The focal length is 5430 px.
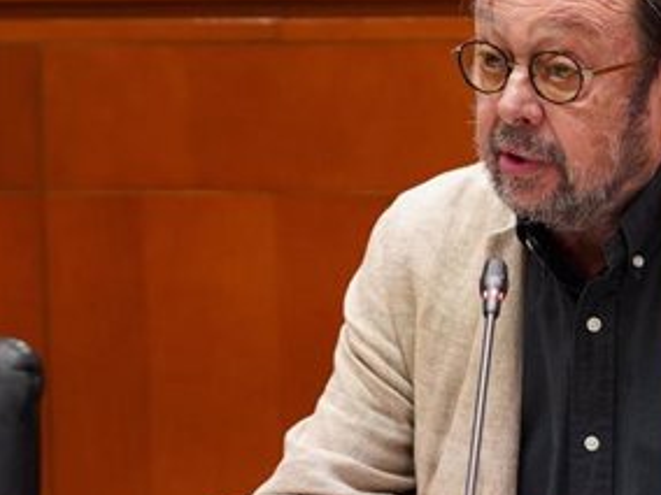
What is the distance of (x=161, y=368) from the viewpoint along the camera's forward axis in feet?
25.0

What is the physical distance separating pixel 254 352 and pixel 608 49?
6.48 ft

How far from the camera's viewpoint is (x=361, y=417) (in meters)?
5.83

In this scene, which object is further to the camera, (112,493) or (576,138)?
(112,493)

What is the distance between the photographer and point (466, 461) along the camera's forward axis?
18.5ft

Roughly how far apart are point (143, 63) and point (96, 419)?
20.0 inches

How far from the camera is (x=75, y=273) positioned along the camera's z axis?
7.67 m

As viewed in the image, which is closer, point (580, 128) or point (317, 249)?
point (580, 128)

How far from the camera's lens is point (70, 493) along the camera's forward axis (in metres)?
7.67

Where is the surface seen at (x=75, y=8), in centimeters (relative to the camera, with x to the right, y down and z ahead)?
(-36, -34, 765)

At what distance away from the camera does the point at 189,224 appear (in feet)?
24.9

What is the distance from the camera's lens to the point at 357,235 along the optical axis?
7460mm

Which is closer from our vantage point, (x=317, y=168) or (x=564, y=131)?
(x=564, y=131)

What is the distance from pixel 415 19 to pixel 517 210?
5.87ft

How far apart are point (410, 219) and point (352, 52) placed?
149 cm

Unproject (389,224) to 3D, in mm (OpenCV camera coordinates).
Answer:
(66, -26, 6025)

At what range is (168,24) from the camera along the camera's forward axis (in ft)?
24.9

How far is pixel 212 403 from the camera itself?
24.9 feet

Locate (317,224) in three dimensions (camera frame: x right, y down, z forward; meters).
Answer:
(-0.02, -0.03, 7.50)

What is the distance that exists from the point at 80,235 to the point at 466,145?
61 cm
